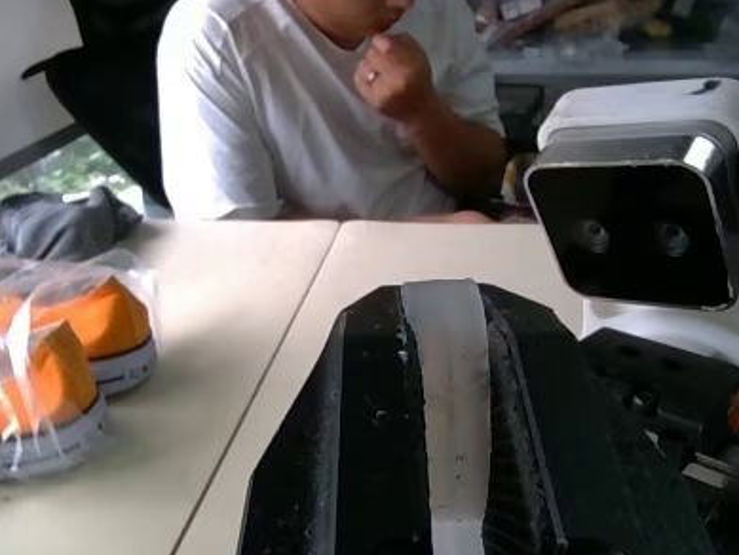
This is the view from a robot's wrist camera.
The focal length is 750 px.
The point at (378, 455) and the point at (688, 130): how much farther off is the second one in millimetres?

by 87 mm

Which is further into the scene, the point at (631, 44) or the point at (449, 191)?

The point at (631, 44), I'd say.

Need depth of the point at (492, 341) from the camera. Give it in millimetres.

It's about 87 mm away.

How far does the camera sit from the point at (316, 210) in millimetres?

It's about 1003 mm away.

